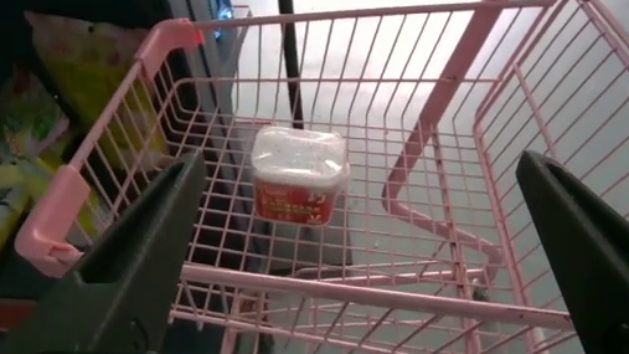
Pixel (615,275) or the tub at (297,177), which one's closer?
pixel (615,275)
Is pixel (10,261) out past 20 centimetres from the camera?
yes
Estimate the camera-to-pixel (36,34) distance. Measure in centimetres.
51.4 centimetres
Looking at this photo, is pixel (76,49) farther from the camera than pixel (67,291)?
yes
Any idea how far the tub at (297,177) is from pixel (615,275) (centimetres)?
29.6 centimetres
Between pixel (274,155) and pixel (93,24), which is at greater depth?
pixel (93,24)
